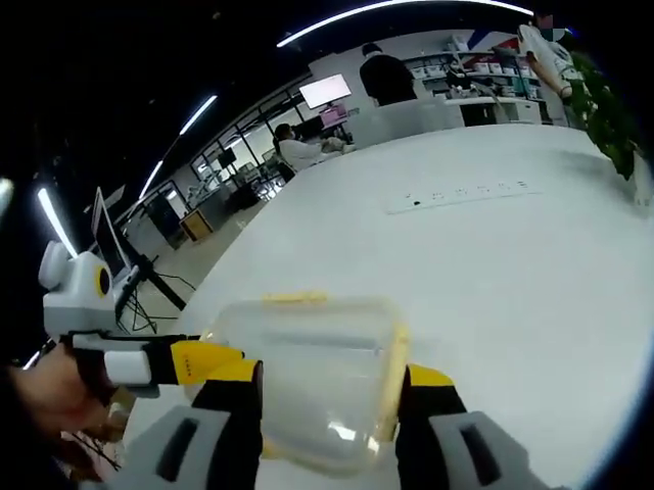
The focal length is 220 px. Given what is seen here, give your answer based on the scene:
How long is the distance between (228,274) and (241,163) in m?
5.69

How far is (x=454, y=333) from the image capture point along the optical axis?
6.03 inches

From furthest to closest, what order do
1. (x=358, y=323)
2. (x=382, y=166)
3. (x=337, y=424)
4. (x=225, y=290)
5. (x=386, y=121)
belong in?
1. (x=386, y=121)
2. (x=382, y=166)
3. (x=225, y=290)
4. (x=358, y=323)
5. (x=337, y=424)

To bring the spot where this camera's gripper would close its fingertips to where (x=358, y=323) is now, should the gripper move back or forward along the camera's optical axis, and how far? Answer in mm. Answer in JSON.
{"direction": "forward", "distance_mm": 43}

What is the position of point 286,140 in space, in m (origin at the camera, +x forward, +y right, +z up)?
(1.936, -0.432, 1.240)

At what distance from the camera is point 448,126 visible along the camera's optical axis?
67.5cm

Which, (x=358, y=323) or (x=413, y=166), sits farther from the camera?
(x=413, y=166)

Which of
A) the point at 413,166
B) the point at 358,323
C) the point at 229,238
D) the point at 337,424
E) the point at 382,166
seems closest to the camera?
the point at 337,424

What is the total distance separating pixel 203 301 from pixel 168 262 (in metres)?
5.52

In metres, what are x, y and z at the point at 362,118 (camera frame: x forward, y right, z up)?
(0.774, 0.145, 0.613)

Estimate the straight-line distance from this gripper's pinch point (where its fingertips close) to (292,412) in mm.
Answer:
79

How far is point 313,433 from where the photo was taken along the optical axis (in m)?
0.12

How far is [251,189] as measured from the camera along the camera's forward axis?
441.2 cm

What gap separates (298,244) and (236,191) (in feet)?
15.94

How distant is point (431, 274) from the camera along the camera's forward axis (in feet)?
0.70

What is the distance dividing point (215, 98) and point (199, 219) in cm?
264.7

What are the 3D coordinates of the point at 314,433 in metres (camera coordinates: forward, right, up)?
(0.120, -0.011, -0.128)

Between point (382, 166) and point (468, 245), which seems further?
point (382, 166)

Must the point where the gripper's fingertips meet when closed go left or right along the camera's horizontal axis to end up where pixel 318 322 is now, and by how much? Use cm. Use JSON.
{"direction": "left", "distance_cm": 2.0}

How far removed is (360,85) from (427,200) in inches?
170.97

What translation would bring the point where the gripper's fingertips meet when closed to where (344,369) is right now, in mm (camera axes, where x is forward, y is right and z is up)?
(25, 1, -29)

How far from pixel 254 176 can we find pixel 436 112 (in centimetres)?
481.8

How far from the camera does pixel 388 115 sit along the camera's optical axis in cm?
73.5

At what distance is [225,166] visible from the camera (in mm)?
3720

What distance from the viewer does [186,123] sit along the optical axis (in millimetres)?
3007

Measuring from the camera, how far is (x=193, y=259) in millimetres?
3572

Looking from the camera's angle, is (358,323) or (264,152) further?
(264,152)
